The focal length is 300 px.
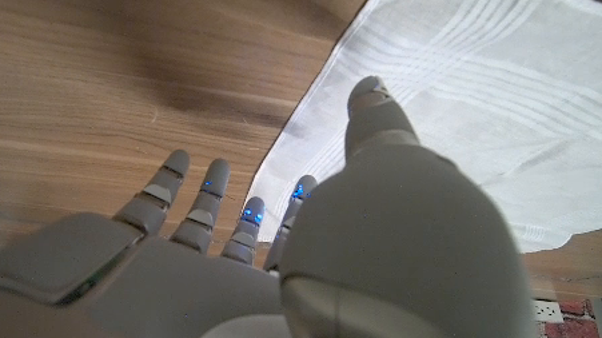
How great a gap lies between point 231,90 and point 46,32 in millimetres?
109

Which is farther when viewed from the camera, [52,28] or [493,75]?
[493,75]

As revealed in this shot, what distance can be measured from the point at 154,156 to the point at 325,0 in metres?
0.20

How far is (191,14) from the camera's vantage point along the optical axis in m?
0.15

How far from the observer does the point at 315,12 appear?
0.495 feet

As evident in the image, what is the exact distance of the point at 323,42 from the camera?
0.17 meters

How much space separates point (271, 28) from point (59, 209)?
1.398 ft

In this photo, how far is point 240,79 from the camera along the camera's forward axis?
185 mm

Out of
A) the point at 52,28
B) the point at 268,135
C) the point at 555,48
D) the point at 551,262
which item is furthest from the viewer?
the point at 551,262

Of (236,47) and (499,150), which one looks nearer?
(236,47)

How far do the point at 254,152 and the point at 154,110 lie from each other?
0.287 feet

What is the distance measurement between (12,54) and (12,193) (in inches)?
11.25

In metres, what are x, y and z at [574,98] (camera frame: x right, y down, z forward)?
(0.156, -0.037, 0.201)

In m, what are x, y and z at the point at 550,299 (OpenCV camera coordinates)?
(0.604, 0.301, 0.815)

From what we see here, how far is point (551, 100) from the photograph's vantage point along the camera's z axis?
0.20m

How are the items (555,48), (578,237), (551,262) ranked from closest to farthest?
(555,48), (578,237), (551,262)

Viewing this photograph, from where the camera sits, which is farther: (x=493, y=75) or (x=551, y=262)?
(x=551, y=262)

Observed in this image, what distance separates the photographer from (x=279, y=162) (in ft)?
0.88

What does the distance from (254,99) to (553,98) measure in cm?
17.8

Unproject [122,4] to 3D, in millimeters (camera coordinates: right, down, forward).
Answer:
(-90, -76, 142)

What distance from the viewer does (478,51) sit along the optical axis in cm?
17.2

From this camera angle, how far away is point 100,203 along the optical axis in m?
0.36

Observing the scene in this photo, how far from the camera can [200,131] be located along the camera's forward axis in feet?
0.76
